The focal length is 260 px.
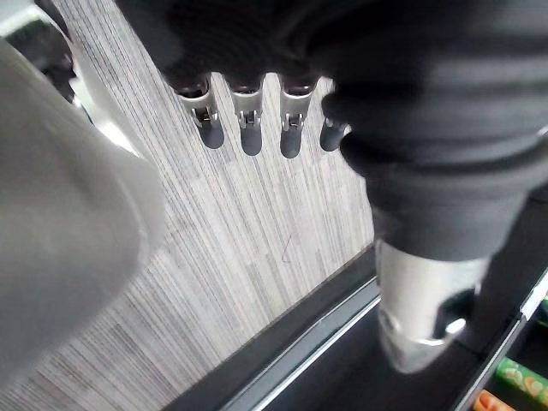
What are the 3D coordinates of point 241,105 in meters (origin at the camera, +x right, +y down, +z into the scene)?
(-0.021, -0.055, 0.135)

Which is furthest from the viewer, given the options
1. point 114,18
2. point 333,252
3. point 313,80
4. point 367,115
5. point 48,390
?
point 333,252

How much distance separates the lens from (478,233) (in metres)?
0.071

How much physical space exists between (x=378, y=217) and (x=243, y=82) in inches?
2.67

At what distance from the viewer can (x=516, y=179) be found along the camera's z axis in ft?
0.197

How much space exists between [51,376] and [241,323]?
18.44 inches

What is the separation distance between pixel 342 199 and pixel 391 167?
2.913 ft

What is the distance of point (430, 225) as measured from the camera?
0.236 feet

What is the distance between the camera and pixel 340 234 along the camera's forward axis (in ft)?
3.180

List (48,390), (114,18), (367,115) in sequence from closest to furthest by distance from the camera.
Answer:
1. (367,115)
2. (114,18)
3. (48,390)

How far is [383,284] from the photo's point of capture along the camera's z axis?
9.7 cm

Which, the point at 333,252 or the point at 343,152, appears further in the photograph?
the point at 333,252

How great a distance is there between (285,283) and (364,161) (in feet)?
2.819

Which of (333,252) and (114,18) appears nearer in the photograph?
(114,18)

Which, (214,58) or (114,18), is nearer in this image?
(214,58)

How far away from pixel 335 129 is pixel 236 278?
0.692 metres

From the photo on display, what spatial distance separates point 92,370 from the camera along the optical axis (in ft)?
2.054

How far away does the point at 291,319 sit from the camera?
0.855 metres

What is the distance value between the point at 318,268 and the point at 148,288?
0.560 metres

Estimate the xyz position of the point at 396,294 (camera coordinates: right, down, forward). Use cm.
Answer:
(4.1, 2.9, 9.2)

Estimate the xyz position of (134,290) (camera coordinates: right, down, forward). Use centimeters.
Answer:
(-35.9, 18.9, 63.4)

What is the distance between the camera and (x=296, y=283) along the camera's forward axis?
3.011ft

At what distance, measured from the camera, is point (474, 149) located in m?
0.058
